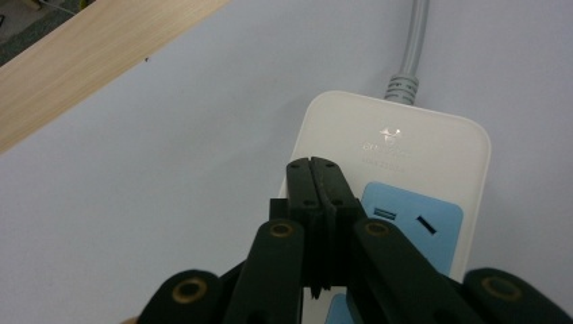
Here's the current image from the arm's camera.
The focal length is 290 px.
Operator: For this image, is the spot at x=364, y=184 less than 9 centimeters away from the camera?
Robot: Nope
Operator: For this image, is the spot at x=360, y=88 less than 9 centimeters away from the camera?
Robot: Nope
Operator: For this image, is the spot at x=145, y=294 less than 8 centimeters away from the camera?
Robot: Nope
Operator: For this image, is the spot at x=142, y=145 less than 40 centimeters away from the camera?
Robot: Yep
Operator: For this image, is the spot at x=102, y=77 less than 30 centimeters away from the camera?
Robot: Yep
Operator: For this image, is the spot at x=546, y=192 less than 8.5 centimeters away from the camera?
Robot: Nope
